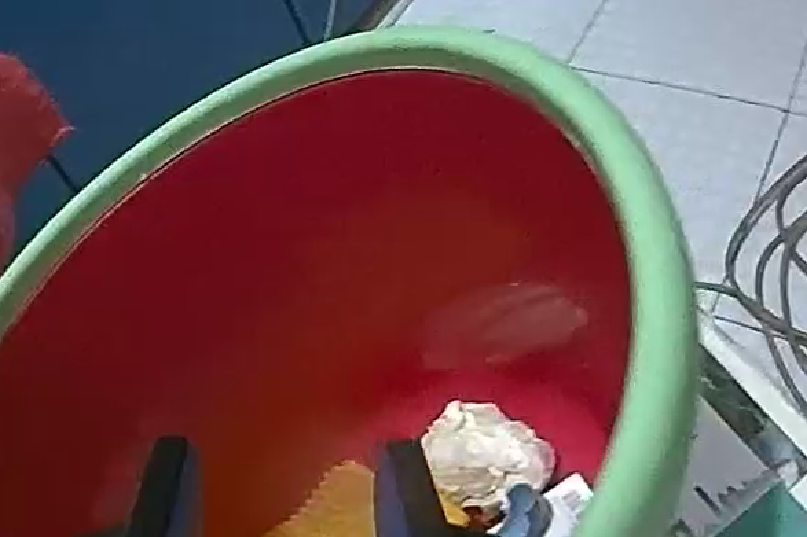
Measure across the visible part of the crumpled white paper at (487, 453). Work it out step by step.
Actual span ≈ 5.4 cm
Edges: (461, 401), (508, 495)
Span in the image = √((508 - 461)² + (495 - 401)²) = 105 px
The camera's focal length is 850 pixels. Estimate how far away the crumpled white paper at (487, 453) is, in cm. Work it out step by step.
Distance = focal length · actual span / span in the image = 850 · 5.4 / 105 = 43.7 cm
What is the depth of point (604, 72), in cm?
99.6
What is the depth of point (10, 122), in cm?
47.6
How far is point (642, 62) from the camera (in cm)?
97.6
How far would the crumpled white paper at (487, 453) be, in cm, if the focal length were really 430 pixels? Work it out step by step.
Distance = focal length · actual span / span in the image = 430 · 5.4 / 105 = 22.1 cm
